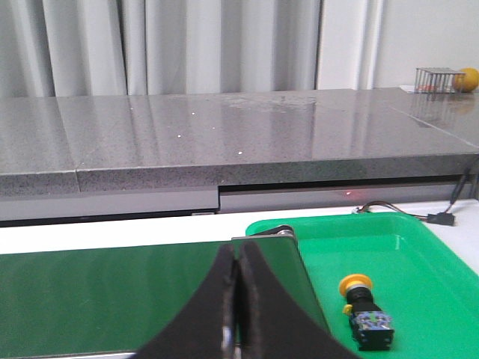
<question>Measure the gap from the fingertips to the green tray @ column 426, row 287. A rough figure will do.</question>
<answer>42cm</answer>
